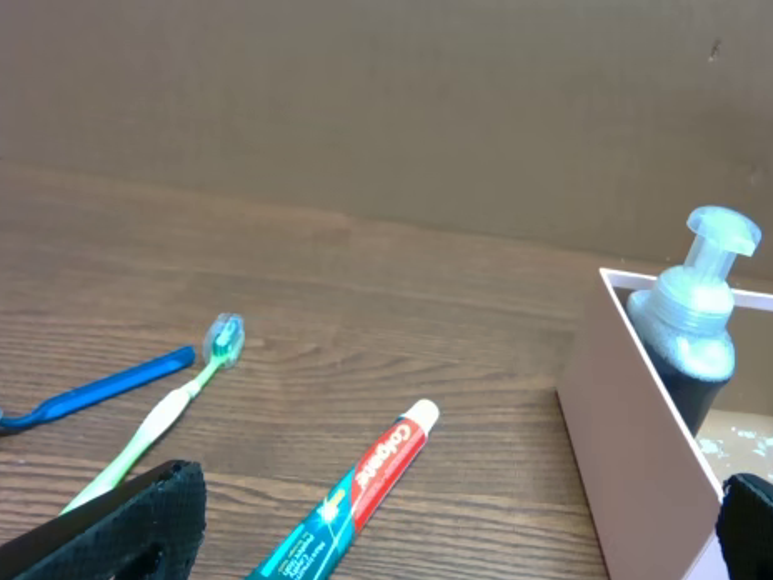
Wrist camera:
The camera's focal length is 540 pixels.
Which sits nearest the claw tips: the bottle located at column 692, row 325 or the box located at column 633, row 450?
the box
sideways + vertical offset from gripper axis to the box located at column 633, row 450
right 83 mm, down 105 mm
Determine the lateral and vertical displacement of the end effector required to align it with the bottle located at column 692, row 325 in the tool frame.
right 120 mm, down 62 mm
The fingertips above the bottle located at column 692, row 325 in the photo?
no
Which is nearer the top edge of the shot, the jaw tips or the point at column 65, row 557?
the jaw tips
